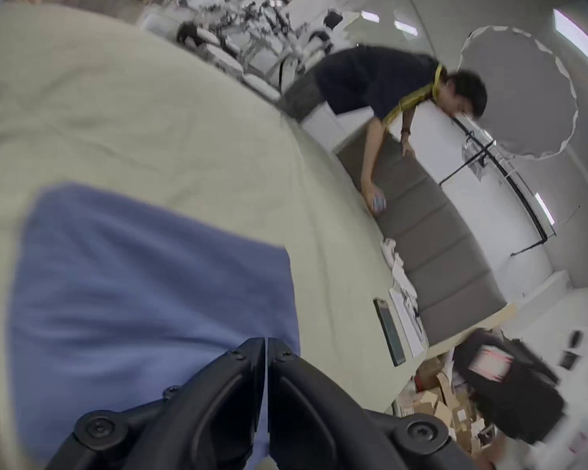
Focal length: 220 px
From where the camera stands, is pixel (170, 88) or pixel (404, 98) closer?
Pixel (170, 88).
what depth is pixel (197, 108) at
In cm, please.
37.7 centimetres.
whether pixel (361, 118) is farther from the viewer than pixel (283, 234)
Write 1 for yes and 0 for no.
1
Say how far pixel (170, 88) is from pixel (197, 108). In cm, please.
7.9 centimetres.
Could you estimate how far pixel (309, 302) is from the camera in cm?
29.9 centimetres.
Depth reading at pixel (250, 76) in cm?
205.0 centimetres.
